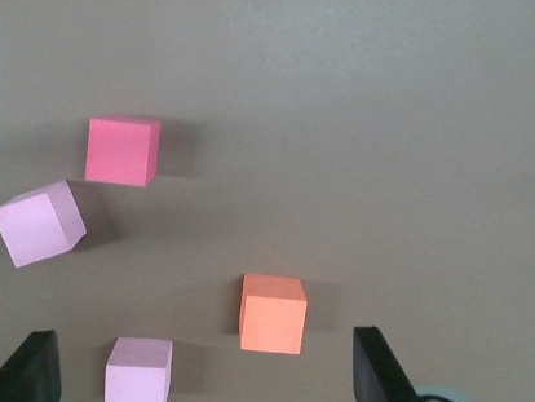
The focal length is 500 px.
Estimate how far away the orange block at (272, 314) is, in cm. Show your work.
Real size ≈ 7.7 cm
Edge pixels: (269, 352), (276, 277)
Size in the image = √((276 − 269)² + (352 − 277)²) = 75 px
Distance from the camera = focal length × real size ÷ size in the image = 500 × 7.7 ÷ 75 = 51.3 cm
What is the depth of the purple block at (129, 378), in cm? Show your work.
Real size ≈ 6.5 cm
Edge pixels: (106, 377), (169, 380)
Size in the image = √((169 − 106)² + (380 − 377)²) = 63 px
Distance from the camera = focal length × real size ÷ size in the image = 500 × 6.5 ÷ 63 = 51.6 cm
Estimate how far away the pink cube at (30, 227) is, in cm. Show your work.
Real size ≈ 7.9 cm
Edge pixels: (3, 239), (78, 209)
Size in the image = √((78 − 3)² + (239 − 209)²) = 81 px
Distance from the camera = focal length × real size ÷ size in the image = 500 × 7.9 ÷ 81 = 48.8 cm
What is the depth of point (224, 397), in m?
0.588
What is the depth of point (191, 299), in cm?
56.8
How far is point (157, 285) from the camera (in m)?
0.565
